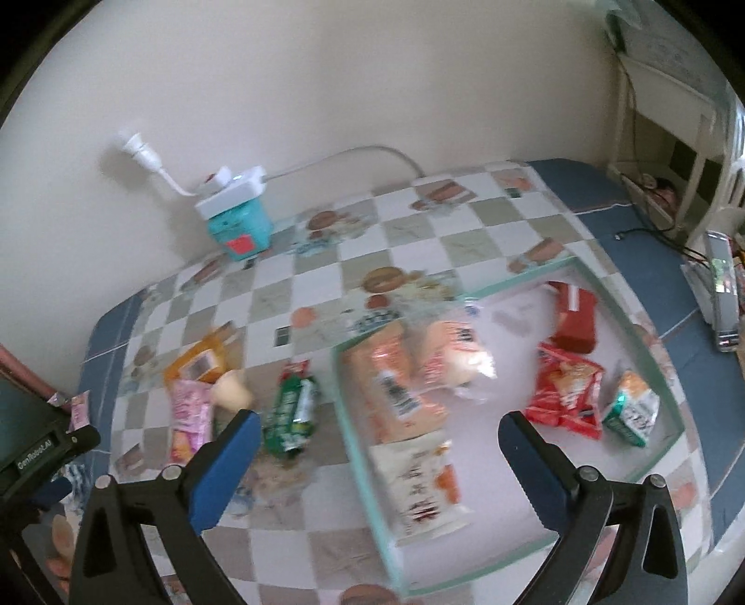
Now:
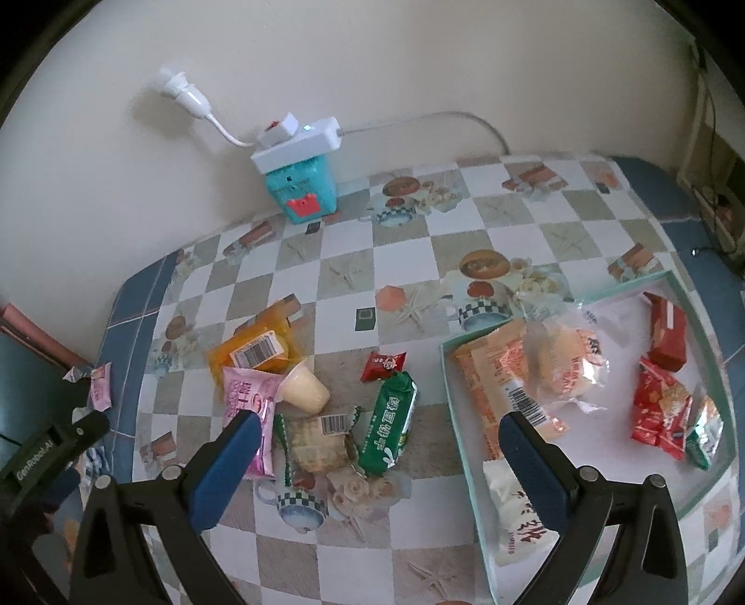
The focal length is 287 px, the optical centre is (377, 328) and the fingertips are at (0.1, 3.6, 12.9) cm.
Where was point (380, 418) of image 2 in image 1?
[279, 410]
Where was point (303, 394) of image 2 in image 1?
[228, 397]
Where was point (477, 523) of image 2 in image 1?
[368, 504]
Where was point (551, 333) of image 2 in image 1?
[424, 329]
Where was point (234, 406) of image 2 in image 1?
[180, 410]
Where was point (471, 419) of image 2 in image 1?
[362, 409]
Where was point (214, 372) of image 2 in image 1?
[169, 387]
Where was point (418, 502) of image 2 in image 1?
[325, 486]
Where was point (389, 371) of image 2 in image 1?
[294, 374]
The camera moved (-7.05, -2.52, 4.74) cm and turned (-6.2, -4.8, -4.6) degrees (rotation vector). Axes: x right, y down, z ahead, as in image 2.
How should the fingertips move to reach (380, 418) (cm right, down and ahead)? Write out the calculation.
In image 1: (279, 410)
Lens distortion: too large to triangulate
Depth by eye ≈ 19.5 cm
Right of the camera ≈ 0.2 cm
Down from the camera ≈ 6.4 cm
From the fingertips = (right, down, depth) - fingertips = (0.2, 6.4, 19.5) - (0.1, 3.6, 12.9) = (0.1, 2.8, 6.6) cm
Between the fingers? no
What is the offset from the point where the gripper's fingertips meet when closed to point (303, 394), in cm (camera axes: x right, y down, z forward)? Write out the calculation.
In image 1: (228, 397)
Lens distortion: too large to triangulate
Depth by eye ≈ 23.2 cm
Right of the camera ≈ -6.2 cm
Down from the camera ≈ 5.6 cm
From the fingertips = (right, down, depth) - fingertips = (-6.2, 5.6, 23.2) - (0.1, 3.6, 12.9) = (-6.3, 2.0, 10.3) cm
Between the fingers? no
